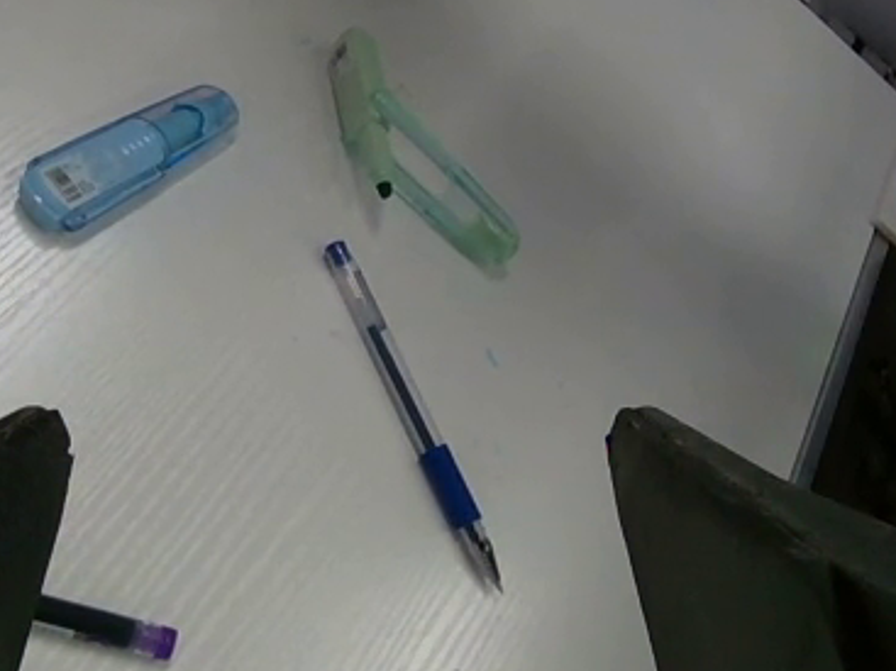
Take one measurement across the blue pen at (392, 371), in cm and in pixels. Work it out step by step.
True span ≈ 13.7 cm
Edges: (330, 246), (500, 590)
Span in the image = √((500 - 330)² + (590 - 246)²) = 384 px
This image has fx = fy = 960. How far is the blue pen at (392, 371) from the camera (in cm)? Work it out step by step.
Depth = focal length × true span / span in the image = 960 × 13.7 / 384 = 34.2 cm
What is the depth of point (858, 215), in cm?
51.8
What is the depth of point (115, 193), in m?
0.318
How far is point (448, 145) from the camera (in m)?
0.407
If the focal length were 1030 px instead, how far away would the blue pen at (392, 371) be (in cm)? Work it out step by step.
Depth = focal length × true span / span in the image = 1030 × 13.7 / 384 = 36.7 cm
